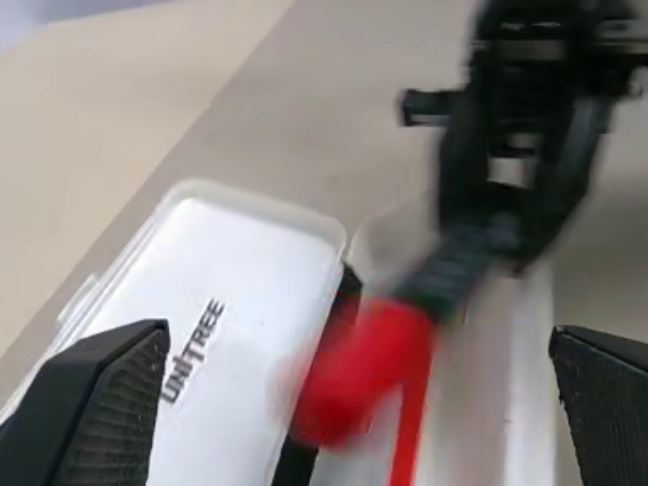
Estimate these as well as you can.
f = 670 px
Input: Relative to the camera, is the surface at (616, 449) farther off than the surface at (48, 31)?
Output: No.
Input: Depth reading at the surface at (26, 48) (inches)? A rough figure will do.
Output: Looks like 34 inches.
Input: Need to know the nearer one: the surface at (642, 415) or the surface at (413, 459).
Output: the surface at (642, 415)
